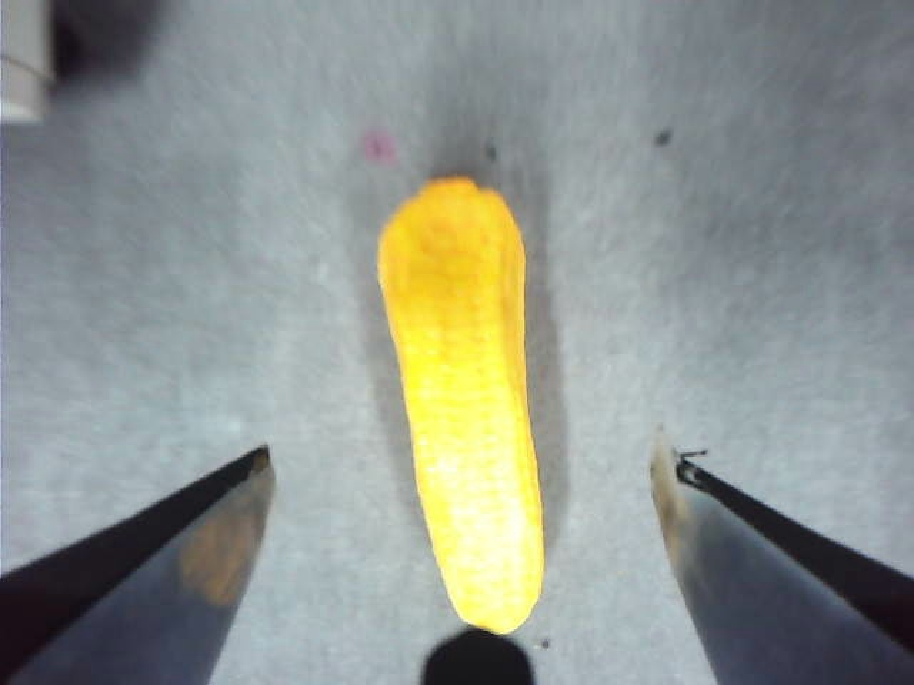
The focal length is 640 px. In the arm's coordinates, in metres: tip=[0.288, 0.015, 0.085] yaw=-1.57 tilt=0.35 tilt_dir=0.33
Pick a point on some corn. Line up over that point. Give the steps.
Corn: pixel (460, 444)
Spot straight below the gripper: (484, 430)
Gap right in the image ≈ -0.007 m
Gap up in the image ≈ -0.004 m
Image right, in the arm's axes = (cos(yaw), sin(yaw)) = (cos(-1.57), sin(-1.57)) = (0.001, -1.000)
Image up, in the arm's axes = (-sin(yaw), cos(yaw)) = (1.000, 0.001)
Move = gap right × image right + gap up × image up = -0.007 × (0.001, -1.000) + (-0.004) × (1.000, 0.001) = (-0.004, 0.007) m
New position = tip + move = (0.288, 0.015) + (-0.004, 0.007) = (0.284, 0.022) m
Length of the move = √((-0.004)² + 0.007²) = 0.008 m
Lined up before the move (within 0.02 m)? 0.008 < 0.02, so yes
